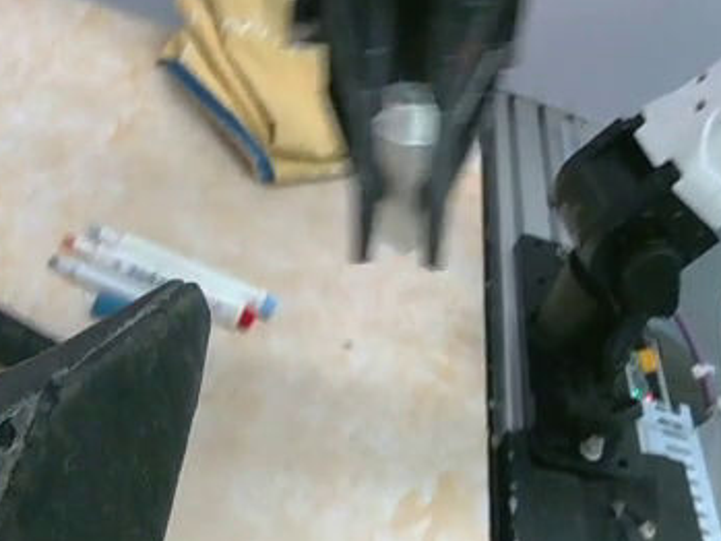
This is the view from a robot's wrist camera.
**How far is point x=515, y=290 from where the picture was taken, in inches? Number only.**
23.5

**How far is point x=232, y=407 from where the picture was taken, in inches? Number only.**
18.4

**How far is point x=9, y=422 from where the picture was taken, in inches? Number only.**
3.7

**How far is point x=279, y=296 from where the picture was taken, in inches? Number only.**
21.0

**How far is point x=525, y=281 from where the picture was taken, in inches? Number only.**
23.6

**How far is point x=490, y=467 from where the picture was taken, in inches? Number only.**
19.7

